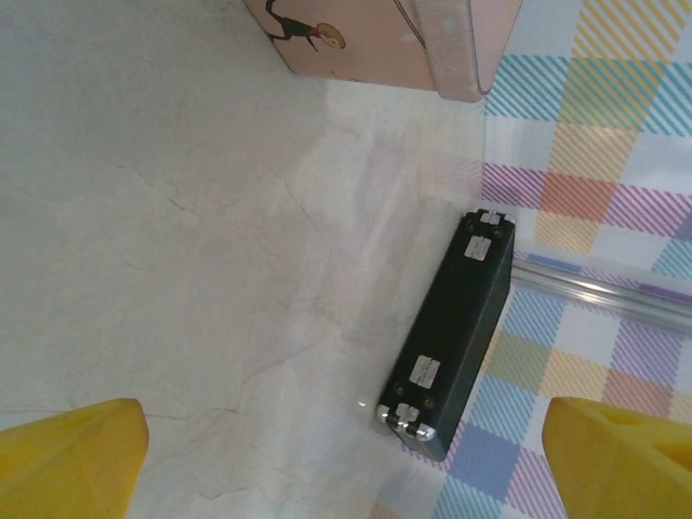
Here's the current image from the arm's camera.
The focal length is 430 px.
Measured from the camera, the point at (559, 173) is 58 centimeters away.
From where the picture was taken, the point at (463, 469) is about 66 centimeters away.
The point at (332, 269) has a depth from the camera of 28 centimeters.
The distance between the lens and the point at (249, 251) is 20 centimeters.
The depth of the point at (147, 322) is 16 centimeters.
The estimated depth of the point at (613, 454) from the camera is 7 centimeters.
The camera depth at the point at (441, 289) is 51 centimeters.
Taking depth into account, the point at (441, 289) and the point at (559, 173) are 24 centimeters apart.
